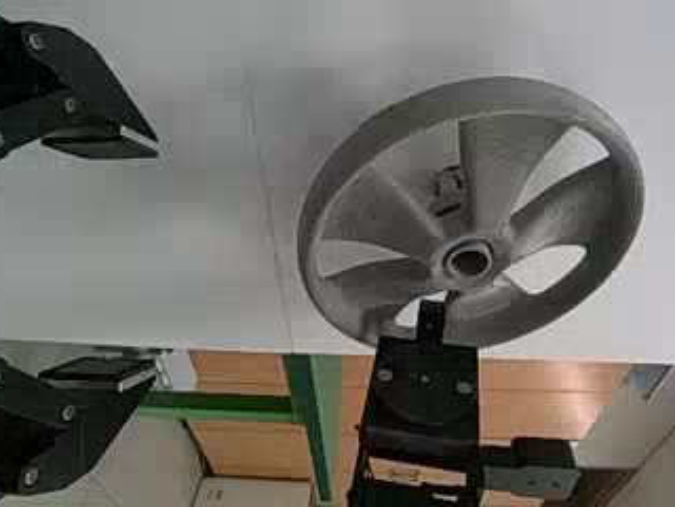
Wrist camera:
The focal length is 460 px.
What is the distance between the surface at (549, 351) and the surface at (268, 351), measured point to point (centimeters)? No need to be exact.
approx. 40 cm
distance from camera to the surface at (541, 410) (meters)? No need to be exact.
approx. 1.60 m
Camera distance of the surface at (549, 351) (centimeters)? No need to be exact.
approx. 63 cm
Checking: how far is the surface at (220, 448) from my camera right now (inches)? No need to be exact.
approx. 74 in
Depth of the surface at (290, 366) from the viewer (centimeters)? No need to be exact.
approx. 72 cm
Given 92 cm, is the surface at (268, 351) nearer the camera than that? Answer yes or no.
yes
